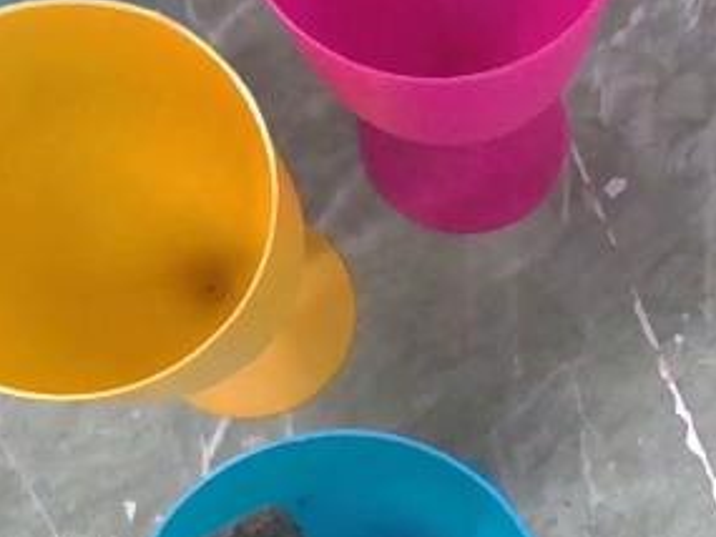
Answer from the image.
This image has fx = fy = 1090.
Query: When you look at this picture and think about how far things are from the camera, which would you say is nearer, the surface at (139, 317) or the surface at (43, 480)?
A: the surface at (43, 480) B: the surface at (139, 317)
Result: B
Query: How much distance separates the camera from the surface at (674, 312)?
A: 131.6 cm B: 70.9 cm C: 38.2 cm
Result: C
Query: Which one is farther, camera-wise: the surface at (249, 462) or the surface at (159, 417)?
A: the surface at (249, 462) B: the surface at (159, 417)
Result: B
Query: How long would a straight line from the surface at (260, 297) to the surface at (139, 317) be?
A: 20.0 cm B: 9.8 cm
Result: B
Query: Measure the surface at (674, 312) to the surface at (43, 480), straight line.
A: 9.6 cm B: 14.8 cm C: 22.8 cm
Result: C
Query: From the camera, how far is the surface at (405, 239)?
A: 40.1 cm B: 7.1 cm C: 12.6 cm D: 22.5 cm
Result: A
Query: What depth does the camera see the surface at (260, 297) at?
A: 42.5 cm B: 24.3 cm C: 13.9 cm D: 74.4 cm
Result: B
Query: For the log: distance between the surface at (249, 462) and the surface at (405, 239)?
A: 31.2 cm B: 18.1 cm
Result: B
